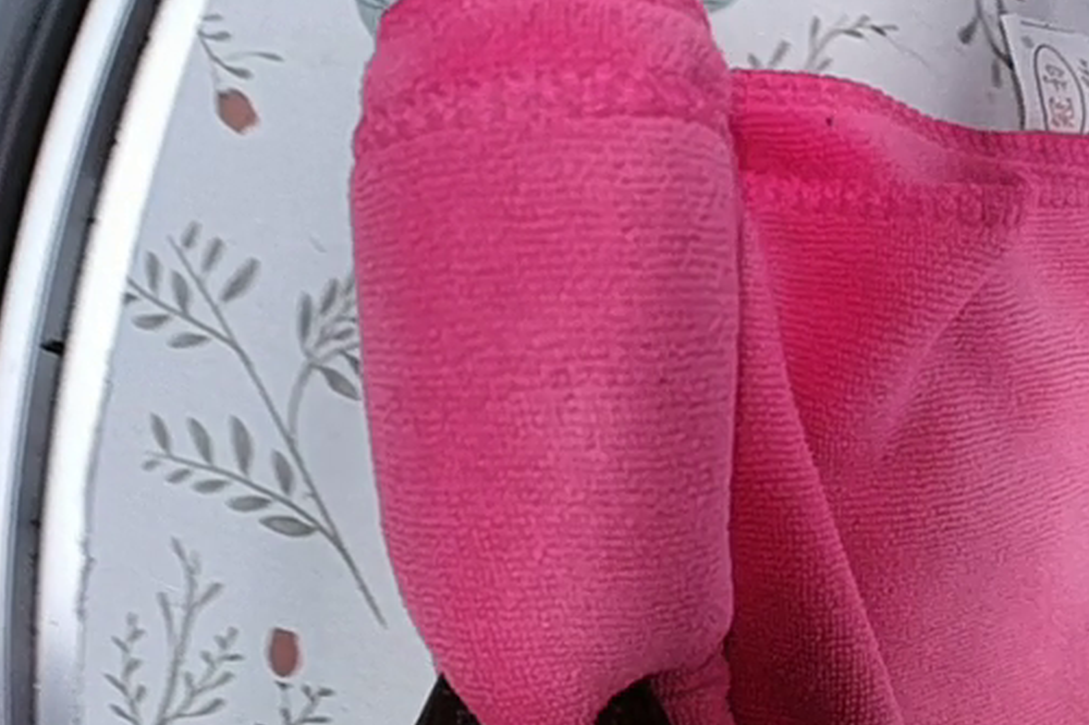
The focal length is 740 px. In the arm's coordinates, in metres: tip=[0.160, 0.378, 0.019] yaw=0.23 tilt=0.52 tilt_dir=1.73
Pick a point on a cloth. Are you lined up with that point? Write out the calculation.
Cloth: pixel (639, 416)
Where the gripper would land: (537, 649)
Offset right in the image ~ 0.009 m
Offset up in the image ~ 0.040 m
Image right, in the arm's axes = (cos(yaw), sin(yaw)) = (cos(0.23), sin(0.23)) = (0.974, 0.228)
Image up, in the arm's axes = (-sin(yaw), cos(yaw)) = (-0.228, 0.974)
Move = offset right * image right + offset up * image up = 0.009 * (0.974, 0.228) + 0.040 * (-0.228, 0.974) = (0.000, 0.041) m
Target = tip + move = (0.160, 0.378) + (0.000, 0.041) = (0.160, 0.419) m
Distance to move = sqrt(0.000**2 + 0.041**2) = 0.041 m
Lined up (within 0.02 m)? 0.041 >= 0.02, so no
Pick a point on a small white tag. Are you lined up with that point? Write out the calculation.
Small white tag: pixel (1063, 85)
Where the gripper would land: (537, 649)
Offset right in the image ~ 0.115 m
Offset up in the image ~ 0.099 m
Image right, in the arm's axes = (cos(yaw), sin(yaw)) = (cos(0.23), sin(0.23)) = (0.974, 0.228)
Image up, in the arm's axes = (-sin(yaw), cos(yaw)) = (-0.228, 0.974)
Move = offset right * image right + offset up * image up = 0.115 * (0.974, 0.228) + 0.099 * (-0.228, 0.974) = (0.089, 0.123) m
Target = tip + move = (0.160, 0.378) + (0.089, 0.123) = (0.249, 0.501) m
Distance to move = sqrt(0.089**2 + 0.123**2) = 0.152 m
Lined up (within 0.02 m)? 0.152 >= 0.02, so no
